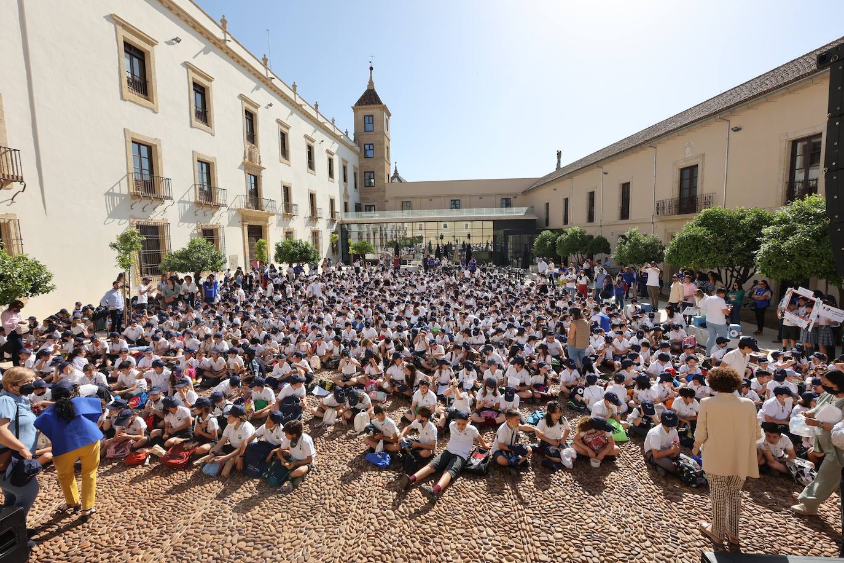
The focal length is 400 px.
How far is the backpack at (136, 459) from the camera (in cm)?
586.3
